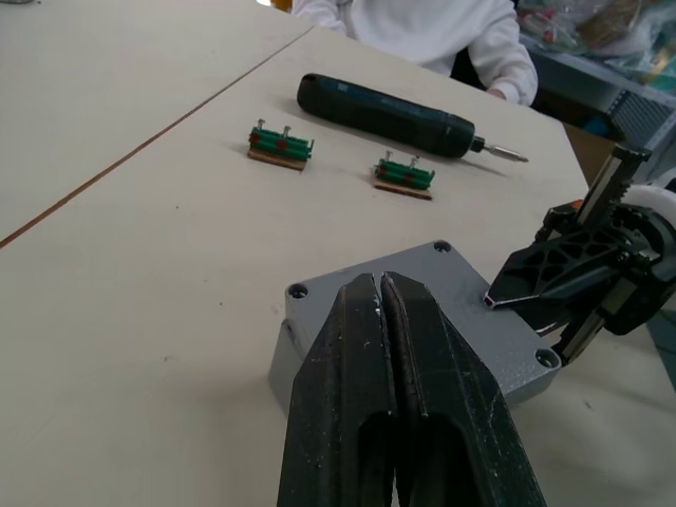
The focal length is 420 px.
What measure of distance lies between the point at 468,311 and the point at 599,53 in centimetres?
145.2

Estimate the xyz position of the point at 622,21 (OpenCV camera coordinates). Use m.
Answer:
(0.818, -0.662, 1.177)

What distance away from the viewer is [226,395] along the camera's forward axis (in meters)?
0.17

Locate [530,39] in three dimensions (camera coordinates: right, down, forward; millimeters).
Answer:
(577, -636, 1230)

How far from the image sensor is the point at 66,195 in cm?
22.7

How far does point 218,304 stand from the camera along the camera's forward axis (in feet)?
0.67

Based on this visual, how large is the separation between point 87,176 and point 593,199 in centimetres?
27.1

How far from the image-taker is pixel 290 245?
252mm

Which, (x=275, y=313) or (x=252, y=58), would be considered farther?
(x=252, y=58)

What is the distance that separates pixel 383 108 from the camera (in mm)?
375

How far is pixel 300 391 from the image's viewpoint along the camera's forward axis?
0.211ft

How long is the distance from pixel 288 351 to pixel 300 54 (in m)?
0.43

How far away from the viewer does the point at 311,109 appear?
37.7 centimetres

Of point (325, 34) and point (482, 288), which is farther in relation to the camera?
point (325, 34)

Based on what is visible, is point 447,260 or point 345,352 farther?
point 447,260

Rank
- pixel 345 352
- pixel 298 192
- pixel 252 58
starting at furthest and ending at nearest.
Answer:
pixel 252 58 → pixel 298 192 → pixel 345 352

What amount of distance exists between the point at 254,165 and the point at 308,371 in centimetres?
25.4

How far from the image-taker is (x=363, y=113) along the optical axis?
374 mm

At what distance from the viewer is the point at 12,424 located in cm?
14.4

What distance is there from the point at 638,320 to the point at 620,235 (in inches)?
1.55

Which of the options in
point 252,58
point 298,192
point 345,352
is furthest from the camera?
point 252,58

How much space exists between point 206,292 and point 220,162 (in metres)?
0.12

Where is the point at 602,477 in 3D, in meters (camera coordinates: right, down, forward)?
(0.128, 0.110, 0.198)
